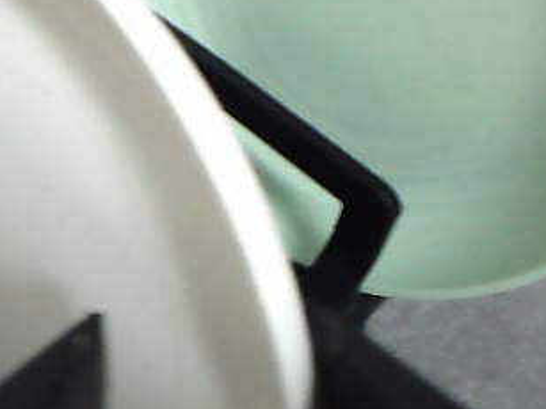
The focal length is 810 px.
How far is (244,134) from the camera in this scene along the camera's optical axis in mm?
264

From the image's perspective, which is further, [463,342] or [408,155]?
[463,342]

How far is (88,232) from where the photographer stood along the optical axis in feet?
0.496

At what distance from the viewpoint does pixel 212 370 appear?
0.451 feet

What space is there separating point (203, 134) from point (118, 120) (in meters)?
0.034

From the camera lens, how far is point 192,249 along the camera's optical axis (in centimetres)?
13.4

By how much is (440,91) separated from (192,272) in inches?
4.95

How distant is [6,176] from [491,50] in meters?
0.134

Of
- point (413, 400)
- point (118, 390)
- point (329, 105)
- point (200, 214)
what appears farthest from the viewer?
point (329, 105)

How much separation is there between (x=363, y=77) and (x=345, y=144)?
0.023 m

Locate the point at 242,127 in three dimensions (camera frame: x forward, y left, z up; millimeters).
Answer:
(251, 9, 24)

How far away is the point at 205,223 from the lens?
129 millimetres

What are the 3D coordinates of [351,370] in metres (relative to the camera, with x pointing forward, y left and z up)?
(0.109, -0.010, -0.022)

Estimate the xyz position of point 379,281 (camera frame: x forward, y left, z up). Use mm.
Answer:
(261, -34, -25)

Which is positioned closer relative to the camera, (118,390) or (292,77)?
(118,390)

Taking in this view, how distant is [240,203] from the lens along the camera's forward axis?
0.366 ft

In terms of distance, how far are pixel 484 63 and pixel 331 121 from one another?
0.054 meters

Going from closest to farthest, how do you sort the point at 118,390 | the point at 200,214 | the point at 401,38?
the point at 200,214 < the point at 118,390 < the point at 401,38

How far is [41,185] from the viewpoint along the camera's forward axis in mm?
156

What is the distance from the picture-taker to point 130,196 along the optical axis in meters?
0.144

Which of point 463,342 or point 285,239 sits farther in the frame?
point 463,342

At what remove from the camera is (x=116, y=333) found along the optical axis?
0.152m

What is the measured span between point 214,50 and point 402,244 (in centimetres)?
9.2
